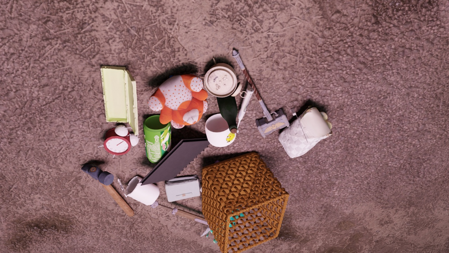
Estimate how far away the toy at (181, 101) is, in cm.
93.2
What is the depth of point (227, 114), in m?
0.898
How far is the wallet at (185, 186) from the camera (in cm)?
121.3
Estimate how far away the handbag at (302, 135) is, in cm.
107.0
